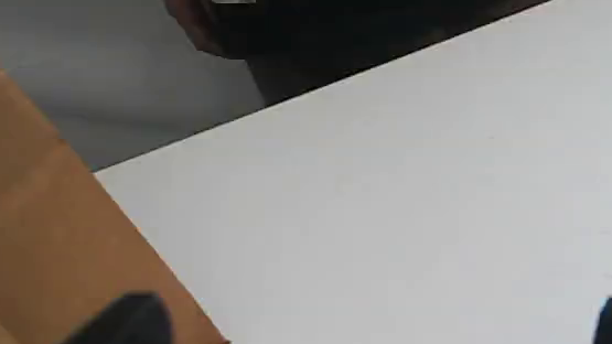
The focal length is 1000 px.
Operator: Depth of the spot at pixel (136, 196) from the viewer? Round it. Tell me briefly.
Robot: Close to 70 cm.
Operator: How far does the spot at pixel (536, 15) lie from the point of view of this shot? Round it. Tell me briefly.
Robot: Looks like 65 cm.
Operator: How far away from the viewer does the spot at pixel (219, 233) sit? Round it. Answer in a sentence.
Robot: I'd say 60 cm.
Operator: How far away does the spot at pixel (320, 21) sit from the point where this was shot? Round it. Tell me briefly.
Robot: Depth: 80 cm.
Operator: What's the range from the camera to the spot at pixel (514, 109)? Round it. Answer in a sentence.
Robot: I'd say 56 cm.
